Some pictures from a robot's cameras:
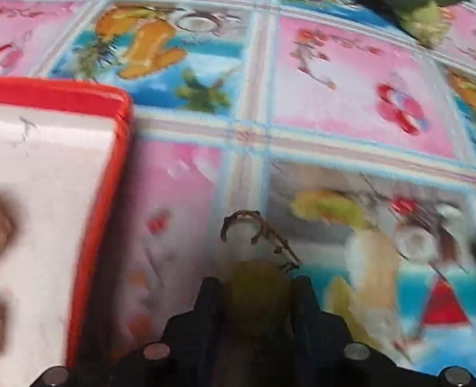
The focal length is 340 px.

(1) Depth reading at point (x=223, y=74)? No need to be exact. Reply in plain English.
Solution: 19 centimeters, roughly.
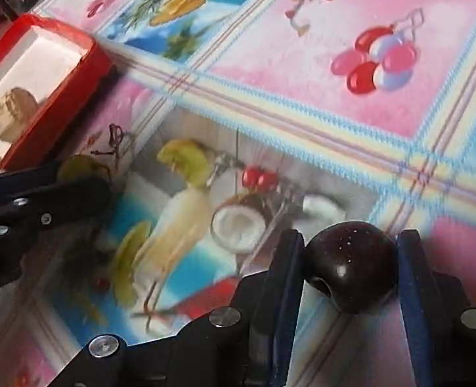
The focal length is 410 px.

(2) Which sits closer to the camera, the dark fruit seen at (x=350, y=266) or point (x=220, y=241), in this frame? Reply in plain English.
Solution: Pretty sure it's the dark fruit seen at (x=350, y=266).
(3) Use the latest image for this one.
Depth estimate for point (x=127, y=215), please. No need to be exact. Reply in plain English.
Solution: It's roughly 19 centimeters from the lens.
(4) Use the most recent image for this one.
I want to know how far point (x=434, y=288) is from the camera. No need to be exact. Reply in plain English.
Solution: It's 8 centimeters away.
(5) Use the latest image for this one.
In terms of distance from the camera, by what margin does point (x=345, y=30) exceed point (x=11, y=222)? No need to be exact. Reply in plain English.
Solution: I'd say 4 centimeters.
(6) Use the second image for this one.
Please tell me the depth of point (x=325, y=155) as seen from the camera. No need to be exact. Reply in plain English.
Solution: The camera is 16 centimeters from point (x=325, y=155).
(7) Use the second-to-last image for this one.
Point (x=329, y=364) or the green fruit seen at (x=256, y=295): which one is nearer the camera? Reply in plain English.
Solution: Going with point (x=329, y=364).
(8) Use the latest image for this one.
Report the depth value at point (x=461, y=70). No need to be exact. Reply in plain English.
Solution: Point (x=461, y=70) sits about 15 centimeters away.
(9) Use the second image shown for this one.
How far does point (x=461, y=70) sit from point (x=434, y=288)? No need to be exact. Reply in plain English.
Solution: 11 centimeters
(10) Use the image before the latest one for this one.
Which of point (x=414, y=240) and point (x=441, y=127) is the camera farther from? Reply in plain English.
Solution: I'd go with point (x=441, y=127).
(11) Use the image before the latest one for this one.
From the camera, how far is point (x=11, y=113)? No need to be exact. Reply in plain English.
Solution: The camera is 15 centimeters from point (x=11, y=113).
